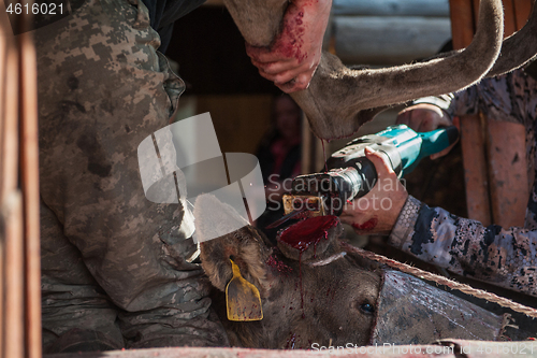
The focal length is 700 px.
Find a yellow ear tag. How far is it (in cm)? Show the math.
Pixel: (242, 298)
Edge pixels: (230, 259), (249, 319)
Span in pixels = √((249 − 230)² + (319 − 259)²) = 63 px
Physical span ≈ 10.0 cm
Depth = focal length × physical span / span in pixels = 700 × 10.0 / 63 = 111.1 cm
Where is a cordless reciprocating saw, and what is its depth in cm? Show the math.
Pixel: (361, 170)
Edge pixels: (271, 226), (455, 127)
Span in pixels = √((455 − 271)² + (226 − 127)²) = 209 px
Physical span ≈ 37.9 cm
Depth = focal length × physical span / span in pixels = 700 × 37.9 / 209 = 126.9 cm
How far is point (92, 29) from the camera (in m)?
0.972
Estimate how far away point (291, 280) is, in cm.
117.3
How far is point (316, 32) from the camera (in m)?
1.047
